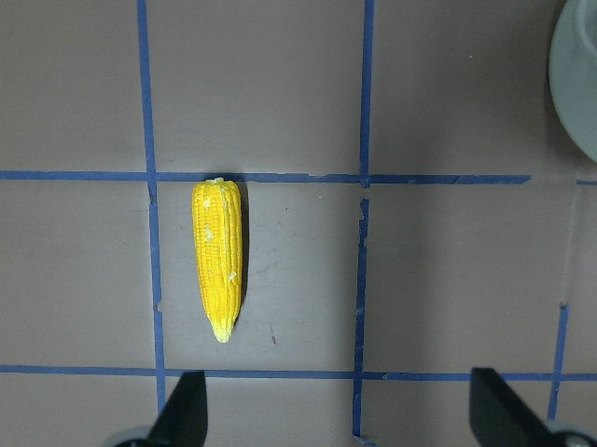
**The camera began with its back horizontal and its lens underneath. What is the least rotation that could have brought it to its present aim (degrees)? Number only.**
13

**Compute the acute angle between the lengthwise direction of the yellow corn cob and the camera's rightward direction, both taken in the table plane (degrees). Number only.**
87

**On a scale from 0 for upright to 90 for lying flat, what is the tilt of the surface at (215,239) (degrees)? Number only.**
87

